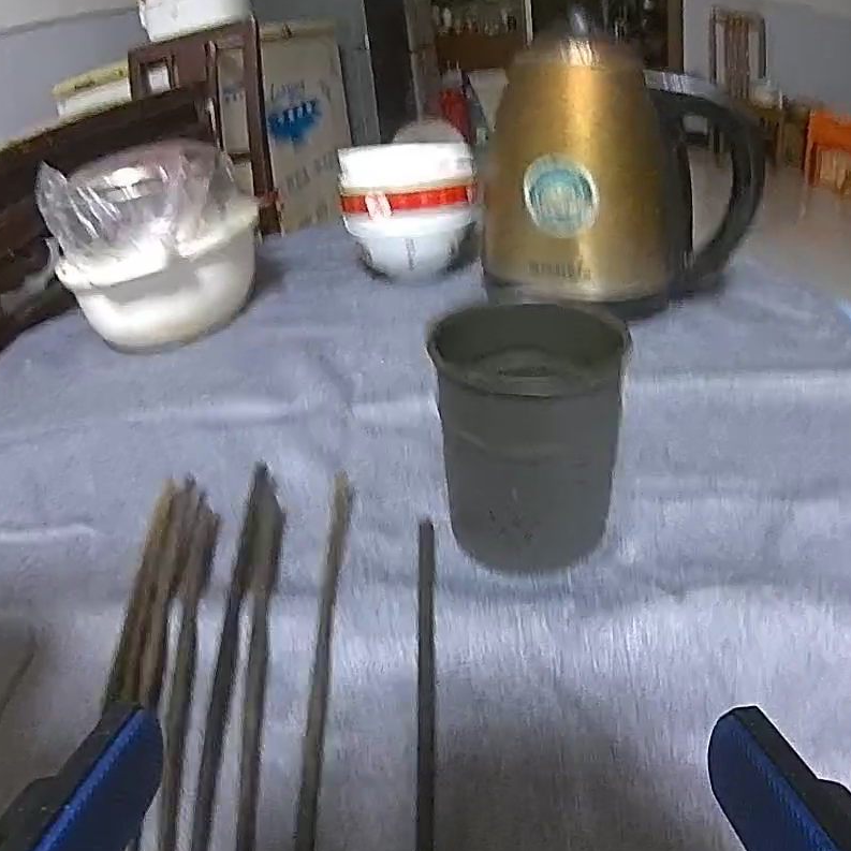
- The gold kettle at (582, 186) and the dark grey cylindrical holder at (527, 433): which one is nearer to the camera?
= dark grey cylindrical holder
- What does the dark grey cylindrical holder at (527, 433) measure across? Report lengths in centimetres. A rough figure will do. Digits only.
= 7
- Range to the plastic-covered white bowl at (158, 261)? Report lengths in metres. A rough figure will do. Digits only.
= 0.43
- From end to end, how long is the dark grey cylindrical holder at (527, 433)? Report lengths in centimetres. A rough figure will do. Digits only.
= 12
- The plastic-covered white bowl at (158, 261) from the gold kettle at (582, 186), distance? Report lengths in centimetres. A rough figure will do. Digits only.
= 30
